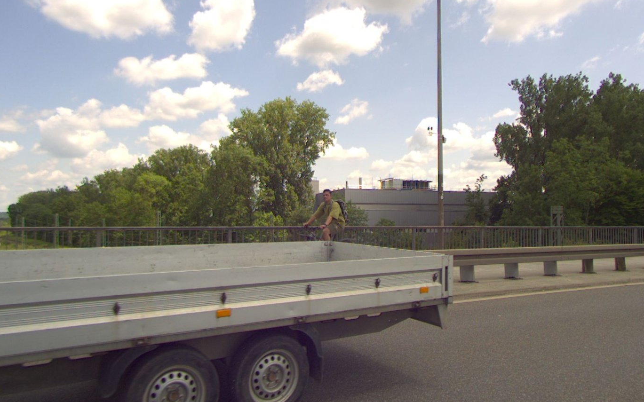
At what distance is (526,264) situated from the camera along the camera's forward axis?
12.1m

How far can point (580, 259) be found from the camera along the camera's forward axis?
11179mm

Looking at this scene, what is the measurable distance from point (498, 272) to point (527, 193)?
51.8 m

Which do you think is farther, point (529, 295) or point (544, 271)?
point (544, 271)

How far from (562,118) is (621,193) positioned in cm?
2232

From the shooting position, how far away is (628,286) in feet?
30.7

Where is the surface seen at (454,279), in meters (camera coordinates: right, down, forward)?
(1.16, 0.66, 4.05)

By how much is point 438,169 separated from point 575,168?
47.5 meters

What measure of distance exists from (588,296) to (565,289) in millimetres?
526

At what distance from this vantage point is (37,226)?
25.2 feet

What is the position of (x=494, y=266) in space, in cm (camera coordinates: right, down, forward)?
(162, 59, 434)

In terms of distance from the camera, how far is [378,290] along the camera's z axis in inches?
141

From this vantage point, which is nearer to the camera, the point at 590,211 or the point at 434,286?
the point at 434,286

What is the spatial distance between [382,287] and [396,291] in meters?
0.12

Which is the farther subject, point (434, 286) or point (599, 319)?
point (599, 319)

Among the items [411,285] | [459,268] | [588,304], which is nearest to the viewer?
[411,285]

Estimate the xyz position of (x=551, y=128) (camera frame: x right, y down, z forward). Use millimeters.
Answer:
(37813, -11454, 76889)

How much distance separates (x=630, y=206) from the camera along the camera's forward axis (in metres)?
57.5

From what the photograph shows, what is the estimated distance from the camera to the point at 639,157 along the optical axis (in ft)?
213

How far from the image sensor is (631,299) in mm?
7861

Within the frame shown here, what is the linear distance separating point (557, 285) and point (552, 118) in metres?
74.0

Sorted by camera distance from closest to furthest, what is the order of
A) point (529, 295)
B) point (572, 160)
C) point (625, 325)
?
point (625, 325) < point (529, 295) < point (572, 160)

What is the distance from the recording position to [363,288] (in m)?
3.47
